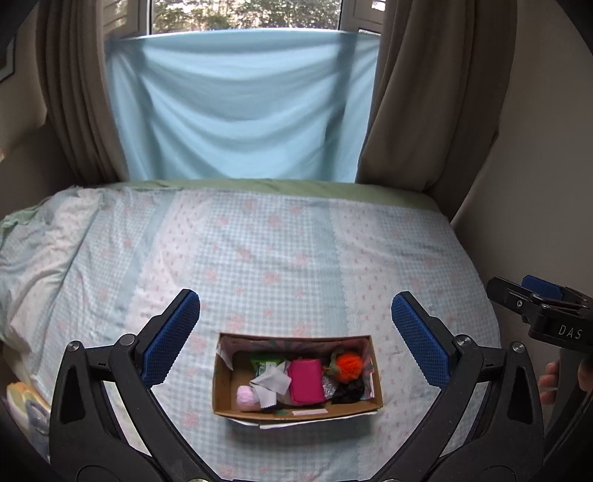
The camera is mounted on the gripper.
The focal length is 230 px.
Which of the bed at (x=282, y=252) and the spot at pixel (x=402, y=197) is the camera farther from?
The spot at pixel (x=402, y=197)
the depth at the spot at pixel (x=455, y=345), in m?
About 0.063m
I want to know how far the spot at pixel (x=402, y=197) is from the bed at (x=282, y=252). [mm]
About 597mm
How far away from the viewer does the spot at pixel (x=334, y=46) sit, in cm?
About 71.5cm
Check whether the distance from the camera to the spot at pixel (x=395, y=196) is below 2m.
Yes
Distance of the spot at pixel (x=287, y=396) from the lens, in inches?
About 14.8in
